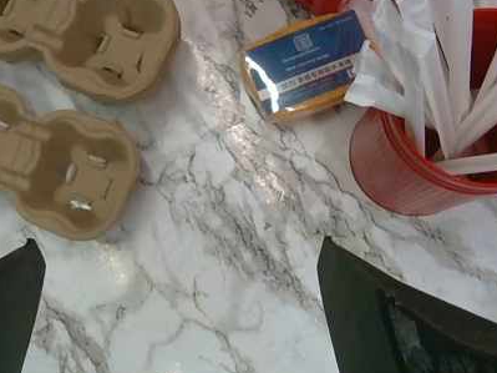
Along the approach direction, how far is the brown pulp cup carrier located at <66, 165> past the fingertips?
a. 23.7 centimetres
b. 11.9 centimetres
a.
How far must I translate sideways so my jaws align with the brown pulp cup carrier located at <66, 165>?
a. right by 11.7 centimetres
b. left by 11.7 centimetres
b.
